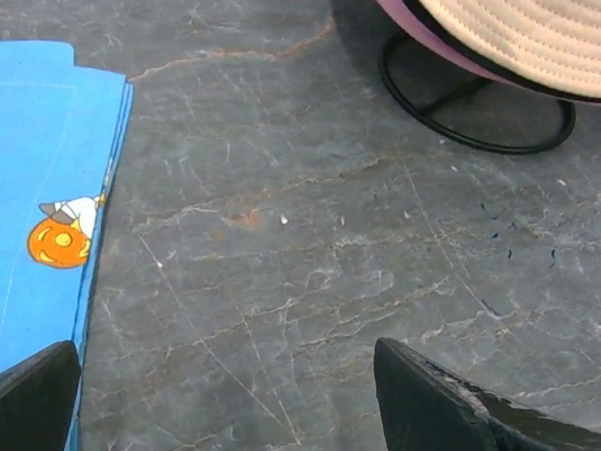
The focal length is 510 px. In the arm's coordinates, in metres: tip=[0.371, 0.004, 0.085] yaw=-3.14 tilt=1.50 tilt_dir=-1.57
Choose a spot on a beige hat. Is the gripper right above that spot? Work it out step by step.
Beige hat: pixel (566, 30)
Where the gripper would land: (209, 435)
Error right in the picture ≈ 0.165 m
Error up in the picture ≈ 0.173 m
Picture right, in the arm's axes = (cos(yaw), sin(yaw)) = (cos(-3.14), sin(-3.14)) = (-1.000, -0.002)
Picture up, in the arm's axes = (-sin(yaw), cos(yaw)) = (0.002, -1.000)
Move = error right × picture right + error up × picture up = 0.165 × (-1.000, -0.002) + 0.173 × (0.002, -1.000) = (-0.165, -0.173) m
Target = tip + move = (0.371, 0.004) + (-0.165, -0.173) = (0.206, -0.169) m
Length of the move = √((-0.165)² + (-0.173)²) = 0.239 m
Lined up (within 0.02 m)? 0.239 ≥ 0.02, so no
